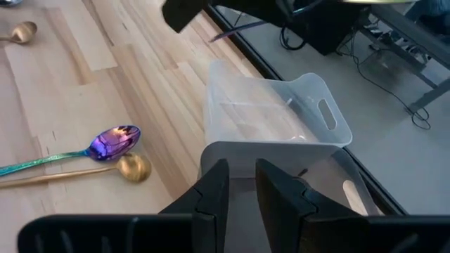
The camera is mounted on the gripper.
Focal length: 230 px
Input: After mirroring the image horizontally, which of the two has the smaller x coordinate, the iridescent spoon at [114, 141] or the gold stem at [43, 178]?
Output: the iridescent spoon
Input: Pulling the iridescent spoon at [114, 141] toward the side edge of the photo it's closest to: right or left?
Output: left
